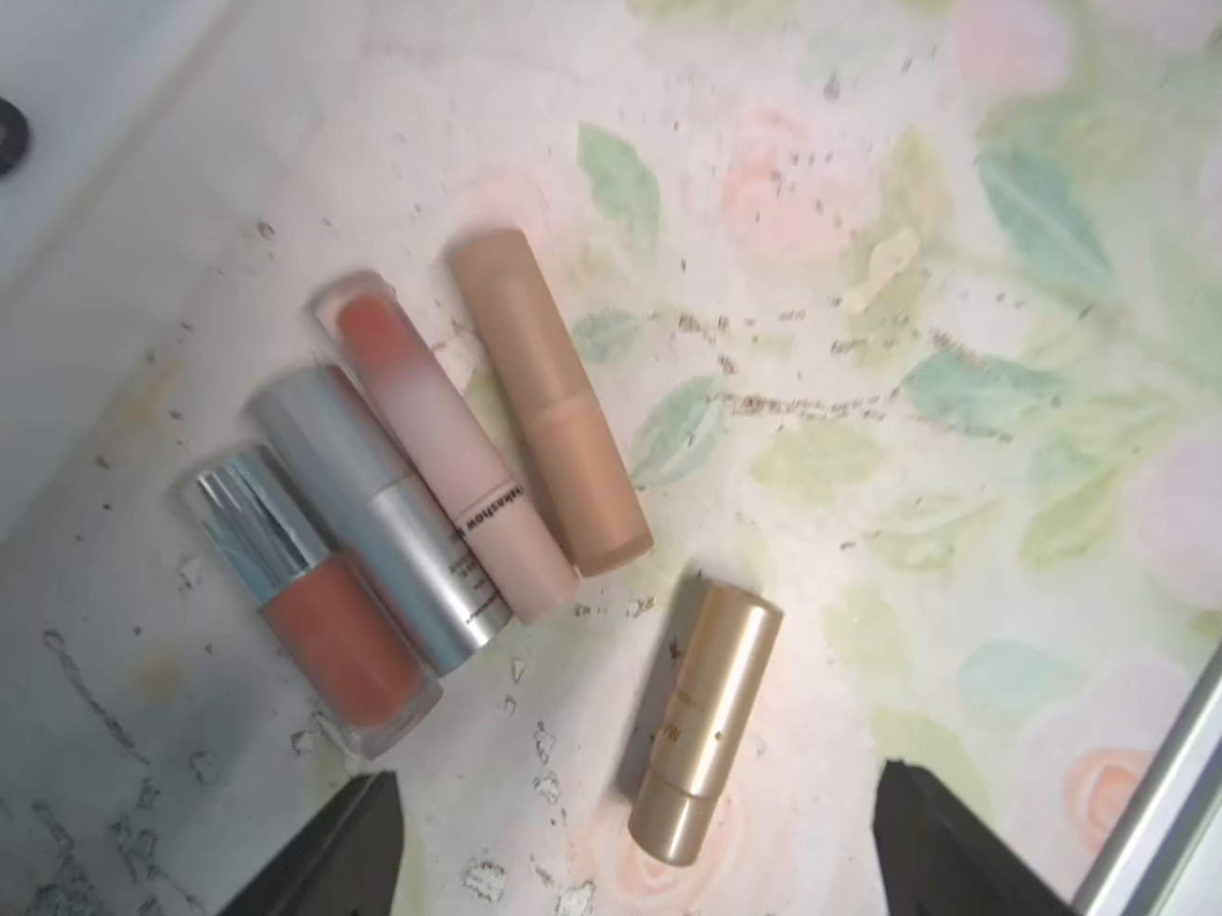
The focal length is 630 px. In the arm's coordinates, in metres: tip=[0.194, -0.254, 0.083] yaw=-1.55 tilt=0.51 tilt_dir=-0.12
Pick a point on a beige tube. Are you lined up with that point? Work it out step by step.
Beige tube: at (603, 529)
Going straight down, the gripper lands at: (614, 632)
Error right in the image ≈ -0.003 m
Error up in the image ≈ 0.028 m
Image right, in the arm's axes = (cos(yaw), sin(yaw)) = (cos(-1.55), sin(-1.55)) = (0.021, -1.000)
Image up, in the arm's axes = (-sin(yaw), cos(yaw)) = (1.000, 0.021)
Move = error right × image right + error up × image up = -0.003 × (0.021, -1.000) + 0.028 × (1.000, 0.021) = (0.028, 0.004) m
Target = tip + move = (0.194, -0.254) + (0.028, 0.004) = (0.222, -0.250) m
Length of the move = √(0.028² + 0.004²) = 0.028 m
Lined up (within 0.02 m)? 0.028 ≥ 0.02, so no
